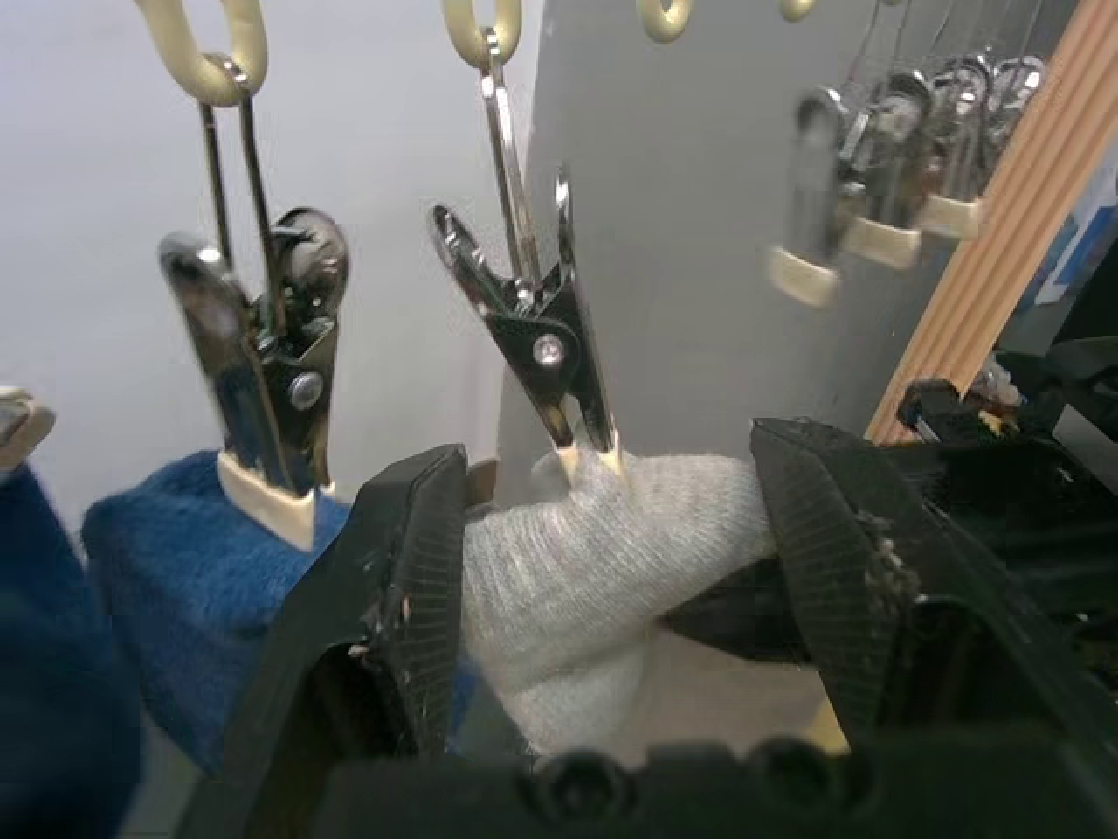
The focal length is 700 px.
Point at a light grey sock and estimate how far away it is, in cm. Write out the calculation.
Location: (568, 575)
Edges: (491, 683), (692, 456)
Span in the image = √((692 - 491)² + (683 - 456)²) = 303 px
Physical span ≈ 4.6 cm
Distance from the camera = focal length × physical span / span in the image = 700 × 4.6 / 303 = 10.6 cm
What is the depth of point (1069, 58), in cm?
39.6
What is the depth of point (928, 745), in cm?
5.4
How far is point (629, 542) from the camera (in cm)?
10.1
